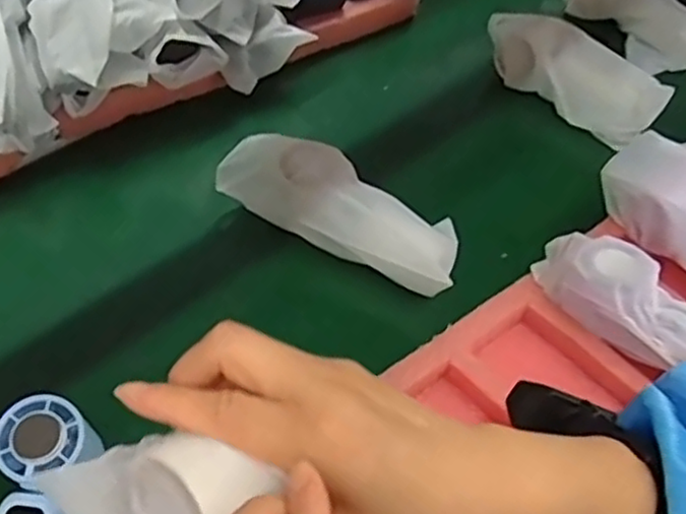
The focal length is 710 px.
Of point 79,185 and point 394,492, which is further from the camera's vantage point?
point 79,185

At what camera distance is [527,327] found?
1.766 feet

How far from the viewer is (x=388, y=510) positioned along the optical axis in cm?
26.7

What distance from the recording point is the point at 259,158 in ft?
1.897

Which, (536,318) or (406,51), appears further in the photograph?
(406,51)

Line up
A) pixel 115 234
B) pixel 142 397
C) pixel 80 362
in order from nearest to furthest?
pixel 142 397, pixel 80 362, pixel 115 234

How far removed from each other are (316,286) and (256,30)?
0.857 ft

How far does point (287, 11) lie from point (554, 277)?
15.29 inches

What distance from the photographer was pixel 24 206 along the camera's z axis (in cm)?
64.4

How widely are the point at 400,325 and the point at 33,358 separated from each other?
294mm

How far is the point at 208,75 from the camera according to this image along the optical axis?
0.690 meters

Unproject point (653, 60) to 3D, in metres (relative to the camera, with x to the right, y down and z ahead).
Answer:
(0.338, -0.212, 0.833)

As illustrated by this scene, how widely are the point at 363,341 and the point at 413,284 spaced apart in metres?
0.068

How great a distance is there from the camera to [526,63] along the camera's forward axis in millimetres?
741

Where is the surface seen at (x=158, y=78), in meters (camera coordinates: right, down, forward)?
(-0.170, -0.161, 0.658)

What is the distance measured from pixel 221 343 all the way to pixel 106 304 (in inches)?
12.15

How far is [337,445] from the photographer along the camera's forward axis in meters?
0.255

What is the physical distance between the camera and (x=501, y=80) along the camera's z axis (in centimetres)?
77.7

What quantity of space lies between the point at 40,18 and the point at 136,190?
19.0cm

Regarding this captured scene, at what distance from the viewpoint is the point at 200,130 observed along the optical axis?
0.737 m

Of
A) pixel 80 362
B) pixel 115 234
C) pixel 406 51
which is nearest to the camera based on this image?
pixel 80 362

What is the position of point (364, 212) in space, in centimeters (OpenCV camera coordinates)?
(1.5, -3.3, 55.7)

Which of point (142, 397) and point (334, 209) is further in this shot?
point (334, 209)
